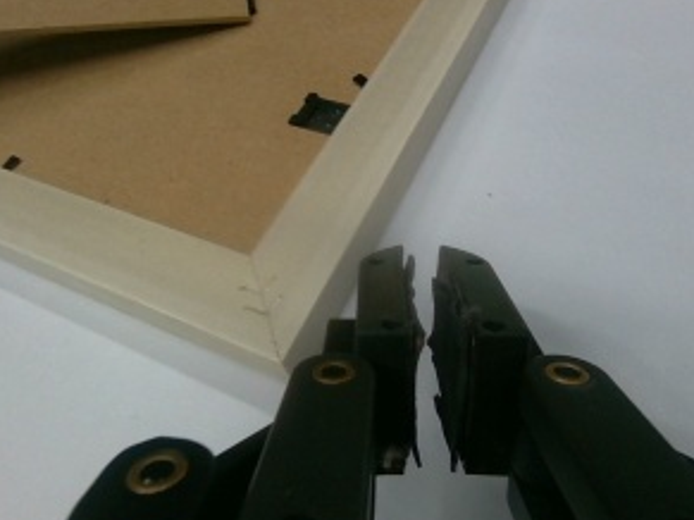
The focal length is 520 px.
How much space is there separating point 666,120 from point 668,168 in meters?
0.02

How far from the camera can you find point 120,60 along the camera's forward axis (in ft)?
0.75

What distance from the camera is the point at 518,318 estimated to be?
0.08m

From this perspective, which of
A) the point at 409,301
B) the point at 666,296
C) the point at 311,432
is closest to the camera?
the point at 311,432

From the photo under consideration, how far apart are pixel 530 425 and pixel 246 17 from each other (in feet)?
0.70

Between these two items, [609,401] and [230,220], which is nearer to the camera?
[609,401]

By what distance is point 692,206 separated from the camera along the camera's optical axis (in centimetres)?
14.7

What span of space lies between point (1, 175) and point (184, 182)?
0.07m

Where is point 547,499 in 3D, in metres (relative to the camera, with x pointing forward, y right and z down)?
(0.066, 0.026, 0.032)

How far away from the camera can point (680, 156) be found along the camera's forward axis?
0.16 meters

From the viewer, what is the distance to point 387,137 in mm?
167

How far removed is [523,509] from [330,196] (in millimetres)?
106

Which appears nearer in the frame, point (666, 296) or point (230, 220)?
point (666, 296)

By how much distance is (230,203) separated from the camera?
171 mm

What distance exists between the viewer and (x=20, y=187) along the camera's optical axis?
0.620 feet

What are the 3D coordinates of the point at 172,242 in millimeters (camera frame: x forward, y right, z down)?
(159, -53, -5)

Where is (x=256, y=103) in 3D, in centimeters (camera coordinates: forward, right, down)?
(19.5, -3.3, -5.8)

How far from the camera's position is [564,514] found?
0.06 metres

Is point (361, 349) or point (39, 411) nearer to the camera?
point (361, 349)

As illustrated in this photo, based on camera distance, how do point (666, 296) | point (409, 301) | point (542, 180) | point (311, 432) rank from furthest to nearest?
1. point (542, 180)
2. point (666, 296)
3. point (409, 301)
4. point (311, 432)

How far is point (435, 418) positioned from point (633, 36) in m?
0.17

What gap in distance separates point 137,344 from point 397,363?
10.0cm

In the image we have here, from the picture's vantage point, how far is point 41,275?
0.17 metres
